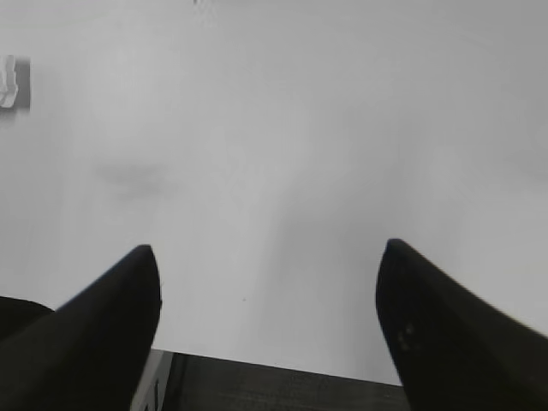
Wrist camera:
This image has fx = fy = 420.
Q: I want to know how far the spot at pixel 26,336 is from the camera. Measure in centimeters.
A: It's 7.4 centimeters away.
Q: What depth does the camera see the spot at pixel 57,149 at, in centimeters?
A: Around 31.7 centimeters.
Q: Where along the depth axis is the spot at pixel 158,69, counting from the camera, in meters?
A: Estimated at 0.313 meters.
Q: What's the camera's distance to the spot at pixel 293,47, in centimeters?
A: Estimated at 31.6 centimeters.
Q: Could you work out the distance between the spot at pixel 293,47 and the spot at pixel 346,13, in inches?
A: About 1.8 inches apart.
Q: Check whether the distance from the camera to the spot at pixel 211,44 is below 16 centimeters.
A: no
